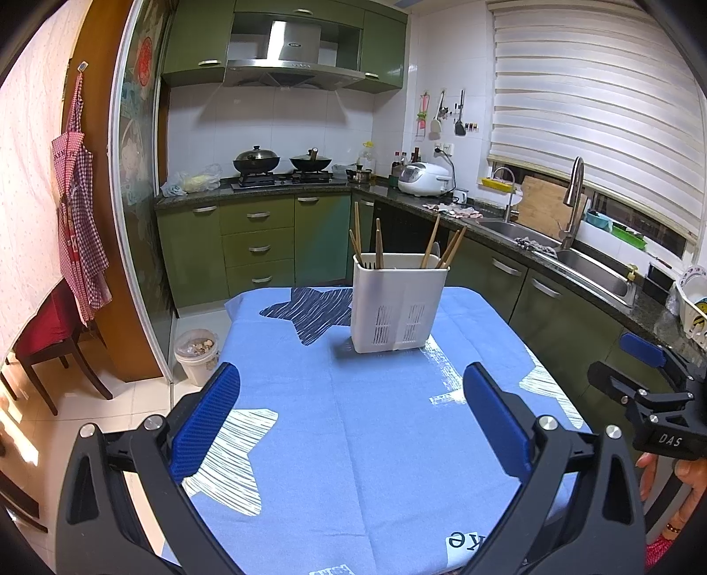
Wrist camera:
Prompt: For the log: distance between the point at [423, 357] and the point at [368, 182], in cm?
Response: around 178.0 cm

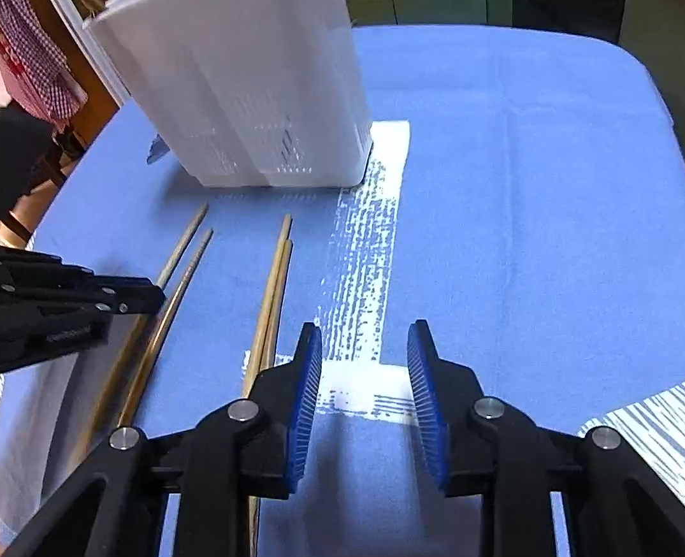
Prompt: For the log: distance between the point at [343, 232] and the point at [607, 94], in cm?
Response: around 24.4 cm

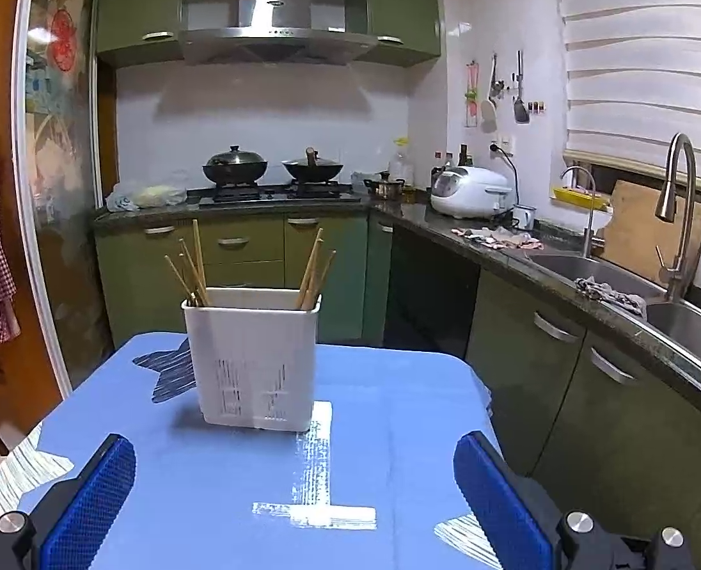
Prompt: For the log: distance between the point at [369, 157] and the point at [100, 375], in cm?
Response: around 209.5 cm

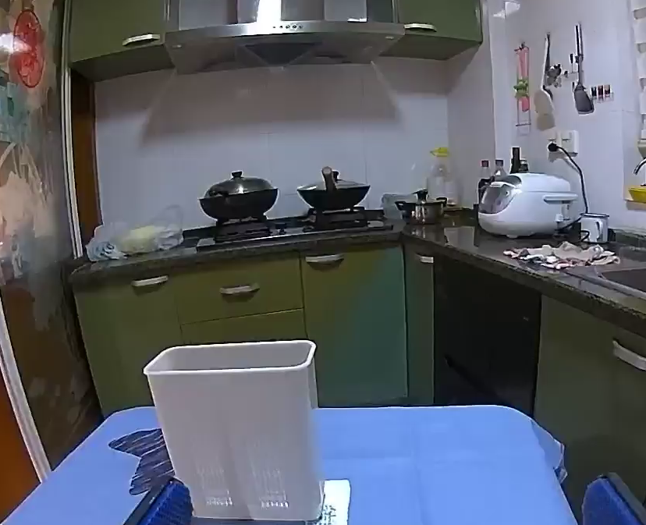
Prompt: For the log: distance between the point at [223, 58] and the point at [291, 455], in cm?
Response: around 194.7 cm

